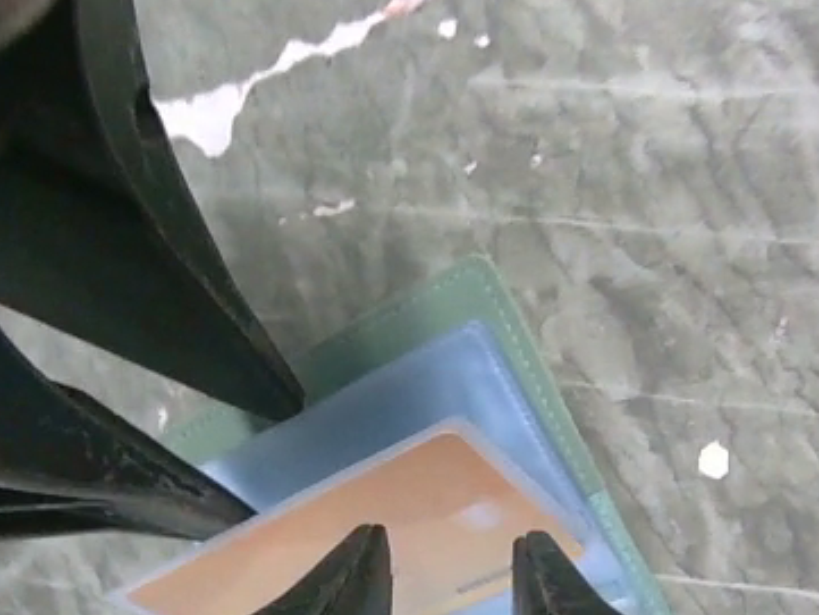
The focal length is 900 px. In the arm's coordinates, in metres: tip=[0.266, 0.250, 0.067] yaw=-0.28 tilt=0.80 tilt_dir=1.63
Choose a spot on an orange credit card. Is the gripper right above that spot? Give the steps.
Orange credit card: at (454, 509)
Going straight down, the gripper lands at: (528, 493)
Error right in the image ≈ -0.014 m
Error up in the image ≈ -0.003 m
Image right, in the arm's axes = (cos(yaw), sin(yaw)) = (cos(-0.28), sin(-0.28)) = (0.961, -0.276)
Image up, in the arm's axes = (-sin(yaw), cos(yaw)) = (0.276, 0.961)
Move = error right * image right + error up * image up = -0.014 * (0.961, -0.276) + (-0.003) * (0.276, 0.961) = (-0.014, 0.001) m
Target = tip + move = (0.266, 0.250) + (-0.014, 0.001) = (0.252, 0.251) m
Length of the move = sqrt((-0.014)^2 + 0.001^2) = 0.014 m
Lined up (within 0.02 m)? 0.014 < 0.02, so yes
